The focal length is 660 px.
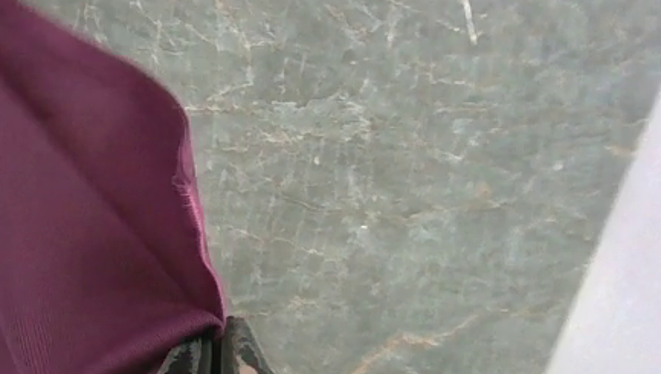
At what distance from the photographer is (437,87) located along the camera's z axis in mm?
561

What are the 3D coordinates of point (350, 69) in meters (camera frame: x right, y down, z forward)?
(0.012, -0.083, 0.490)

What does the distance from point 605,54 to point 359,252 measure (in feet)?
1.201

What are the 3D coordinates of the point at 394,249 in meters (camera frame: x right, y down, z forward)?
(0.052, 0.054, 0.569)

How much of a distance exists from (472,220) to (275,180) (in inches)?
9.68

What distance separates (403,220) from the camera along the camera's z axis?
1.868 feet

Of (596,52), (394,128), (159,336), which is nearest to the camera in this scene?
(159,336)

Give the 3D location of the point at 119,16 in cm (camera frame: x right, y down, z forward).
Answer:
(-11.7, -9.5, 36.1)

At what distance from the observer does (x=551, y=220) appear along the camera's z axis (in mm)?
740

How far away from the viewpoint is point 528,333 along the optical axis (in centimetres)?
76.5

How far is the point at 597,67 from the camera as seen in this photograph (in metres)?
0.729

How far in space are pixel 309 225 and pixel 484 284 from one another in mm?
257

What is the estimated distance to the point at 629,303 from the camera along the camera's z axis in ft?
2.649

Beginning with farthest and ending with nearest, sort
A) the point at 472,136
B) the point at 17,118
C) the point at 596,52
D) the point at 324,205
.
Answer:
the point at 596,52 → the point at 472,136 → the point at 324,205 → the point at 17,118

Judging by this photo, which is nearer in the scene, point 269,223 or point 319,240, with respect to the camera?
point 269,223

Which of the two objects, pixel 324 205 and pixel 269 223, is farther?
pixel 324 205

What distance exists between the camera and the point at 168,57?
38.6 centimetres

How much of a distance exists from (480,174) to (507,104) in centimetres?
6.7

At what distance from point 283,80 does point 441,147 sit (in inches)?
7.30

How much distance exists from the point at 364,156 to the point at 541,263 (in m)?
0.318

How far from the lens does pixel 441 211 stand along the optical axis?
60.3 centimetres

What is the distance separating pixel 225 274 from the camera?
17.67 inches

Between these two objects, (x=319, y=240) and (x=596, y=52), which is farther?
(x=596, y=52)
